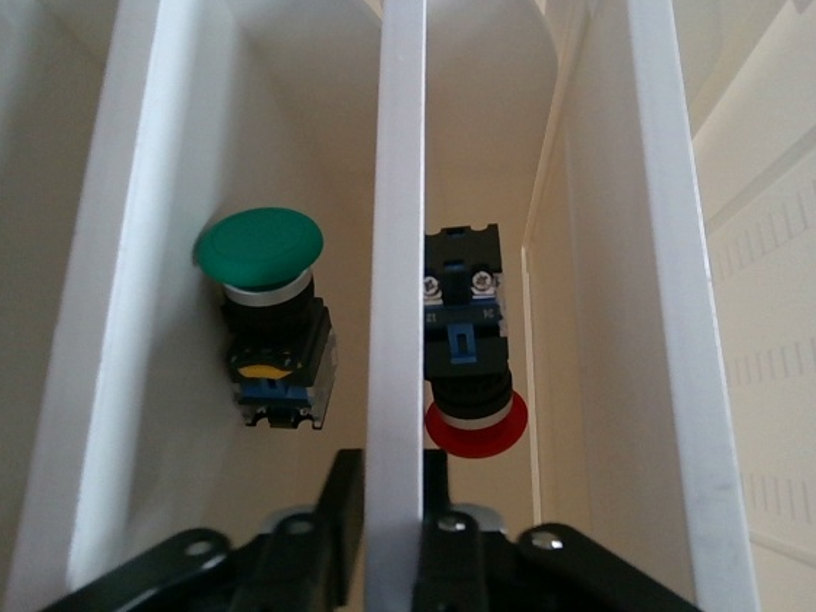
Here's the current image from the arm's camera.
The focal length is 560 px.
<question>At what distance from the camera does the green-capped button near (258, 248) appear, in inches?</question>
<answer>6.7 in.</answer>
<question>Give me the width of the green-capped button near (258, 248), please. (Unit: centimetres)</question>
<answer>3.7 cm.</answer>
